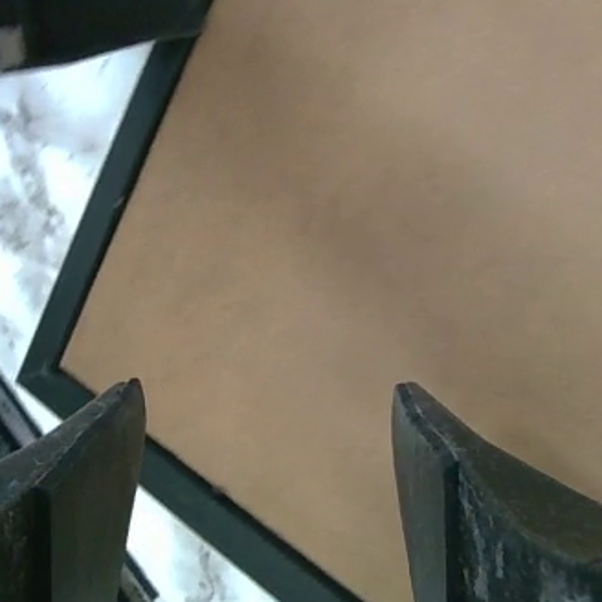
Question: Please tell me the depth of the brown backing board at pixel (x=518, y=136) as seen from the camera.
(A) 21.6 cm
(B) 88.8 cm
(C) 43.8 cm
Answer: (A)

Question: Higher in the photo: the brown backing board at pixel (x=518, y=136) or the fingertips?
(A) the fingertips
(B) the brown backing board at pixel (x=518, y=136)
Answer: (B)

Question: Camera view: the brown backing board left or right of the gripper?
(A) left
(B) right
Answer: (B)

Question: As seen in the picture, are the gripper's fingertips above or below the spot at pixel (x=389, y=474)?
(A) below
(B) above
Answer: (B)

